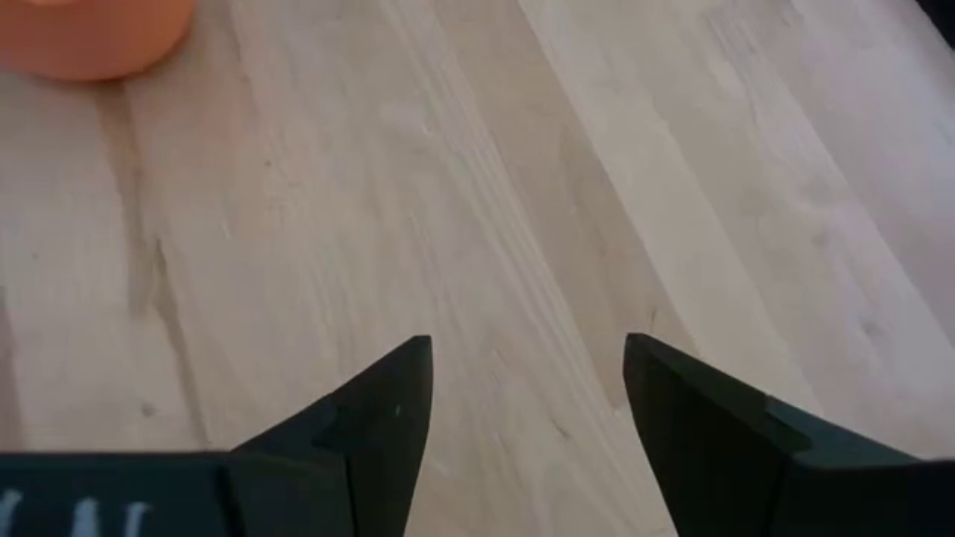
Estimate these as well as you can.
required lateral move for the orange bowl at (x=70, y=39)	Left
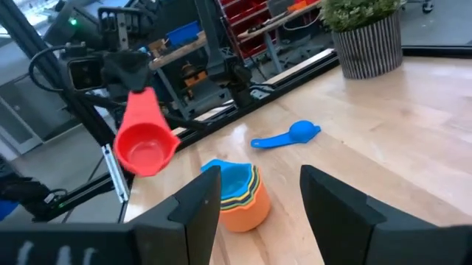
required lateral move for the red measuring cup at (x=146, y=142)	Left
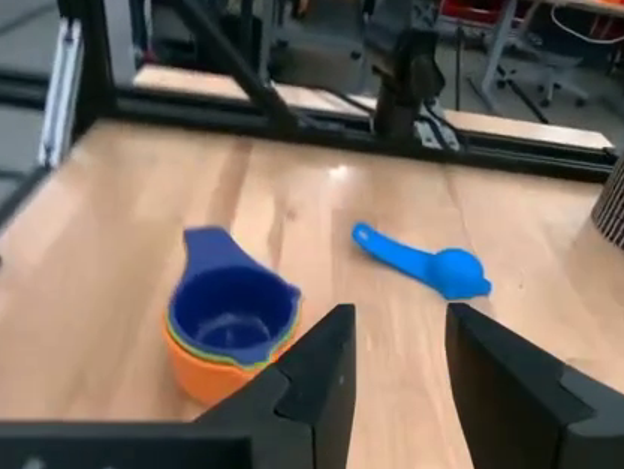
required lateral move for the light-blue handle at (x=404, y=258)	Right
